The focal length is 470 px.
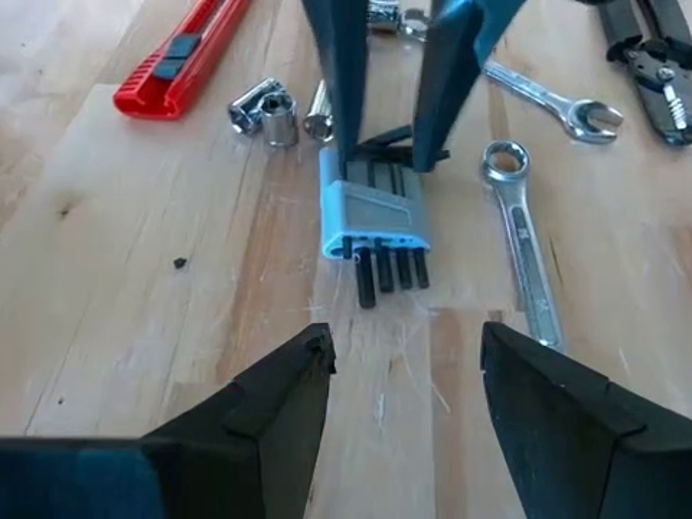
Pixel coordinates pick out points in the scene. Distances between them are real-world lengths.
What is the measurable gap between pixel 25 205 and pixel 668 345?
264 mm

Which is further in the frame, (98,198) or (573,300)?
(98,198)

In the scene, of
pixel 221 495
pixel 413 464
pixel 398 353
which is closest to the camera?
pixel 221 495

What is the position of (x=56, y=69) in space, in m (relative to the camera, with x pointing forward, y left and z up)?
(0.261, 0.158, 0.104)

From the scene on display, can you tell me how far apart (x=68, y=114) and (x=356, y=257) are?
17.1 cm

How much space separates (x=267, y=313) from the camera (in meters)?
0.174

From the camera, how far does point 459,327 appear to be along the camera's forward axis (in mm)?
168

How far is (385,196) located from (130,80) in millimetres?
147

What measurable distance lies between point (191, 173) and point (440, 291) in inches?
4.87

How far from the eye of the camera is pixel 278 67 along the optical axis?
0.856 ft

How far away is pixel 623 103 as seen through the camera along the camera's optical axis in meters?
0.241

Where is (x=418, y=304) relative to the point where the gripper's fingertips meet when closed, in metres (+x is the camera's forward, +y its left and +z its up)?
(0.066, -0.012, 0.003)

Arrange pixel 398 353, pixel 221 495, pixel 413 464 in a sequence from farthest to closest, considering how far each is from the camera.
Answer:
1. pixel 398 353
2. pixel 413 464
3. pixel 221 495

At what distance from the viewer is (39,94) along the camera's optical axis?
25.0 cm

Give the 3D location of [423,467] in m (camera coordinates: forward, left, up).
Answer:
(0.142, -0.024, -0.064)

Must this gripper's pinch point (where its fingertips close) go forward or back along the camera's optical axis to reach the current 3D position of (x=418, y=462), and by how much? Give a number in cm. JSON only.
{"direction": "forward", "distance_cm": 3.4}

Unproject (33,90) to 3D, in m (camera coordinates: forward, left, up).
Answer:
(0.252, 0.163, 0.089)

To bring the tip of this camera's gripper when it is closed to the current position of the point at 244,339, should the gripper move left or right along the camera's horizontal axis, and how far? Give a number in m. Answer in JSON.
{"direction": "left", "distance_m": 0.051}

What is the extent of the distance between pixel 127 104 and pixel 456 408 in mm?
205

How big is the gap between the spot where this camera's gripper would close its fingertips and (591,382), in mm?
43

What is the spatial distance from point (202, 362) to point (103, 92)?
0.554ft

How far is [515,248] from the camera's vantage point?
0.608 ft

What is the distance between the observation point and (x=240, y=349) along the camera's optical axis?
6.51 inches

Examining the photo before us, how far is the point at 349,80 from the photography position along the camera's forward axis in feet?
0.456

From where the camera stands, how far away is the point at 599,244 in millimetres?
189

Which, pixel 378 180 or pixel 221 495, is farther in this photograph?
pixel 378 180

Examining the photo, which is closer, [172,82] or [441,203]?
[441,203]
